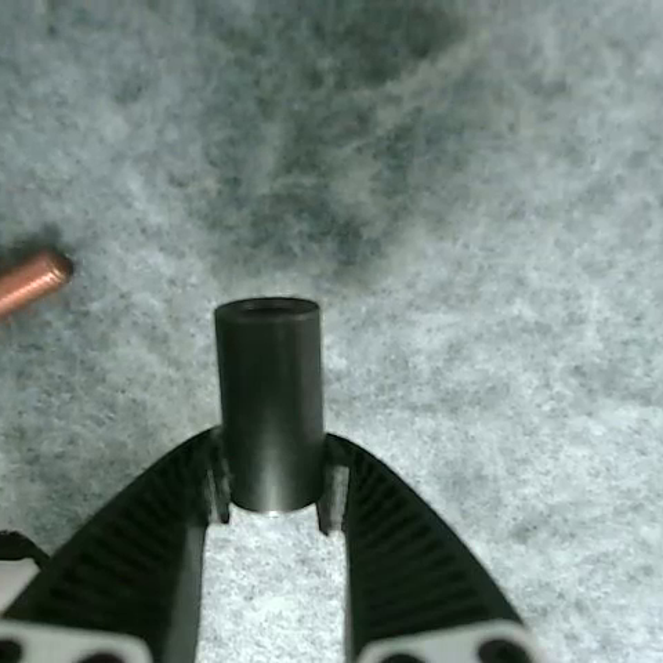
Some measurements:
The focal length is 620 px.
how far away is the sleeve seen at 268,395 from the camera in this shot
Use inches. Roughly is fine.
4 inches
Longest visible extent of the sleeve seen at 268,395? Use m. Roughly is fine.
0.04 meters
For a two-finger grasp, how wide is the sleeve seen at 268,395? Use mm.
19 millimeters
